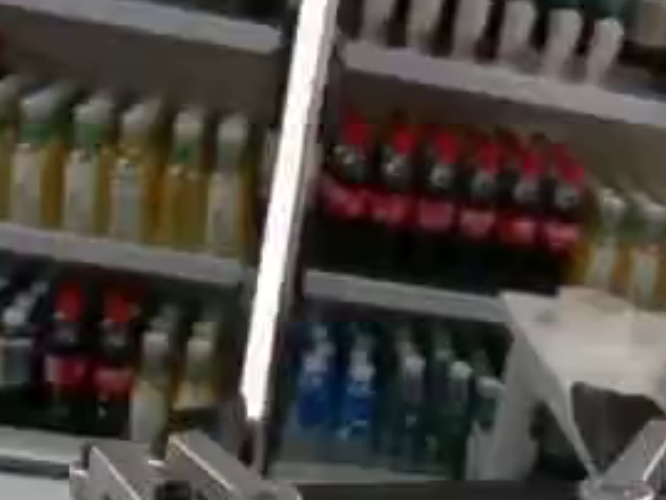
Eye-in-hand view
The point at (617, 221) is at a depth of 4.3 feet.
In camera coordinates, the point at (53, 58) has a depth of 5.1 feet.
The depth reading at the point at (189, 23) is 4.0 feet.
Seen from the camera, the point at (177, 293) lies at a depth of 4.9 feet.
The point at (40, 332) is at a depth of 4.4 feet.
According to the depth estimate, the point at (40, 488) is 1.8 feet from the camera.
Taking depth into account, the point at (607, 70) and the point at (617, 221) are 0.8 feet apart.
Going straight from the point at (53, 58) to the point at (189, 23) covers 1.5 feet.
